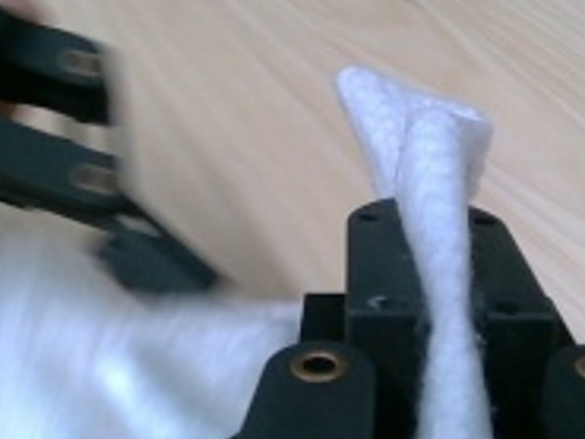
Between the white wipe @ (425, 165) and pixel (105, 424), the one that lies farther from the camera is pixel (105, 424).
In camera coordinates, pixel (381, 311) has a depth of 0.076 metres.
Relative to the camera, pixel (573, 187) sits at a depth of 0.227 metres.
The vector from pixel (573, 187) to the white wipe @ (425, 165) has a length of 0.151 metres.
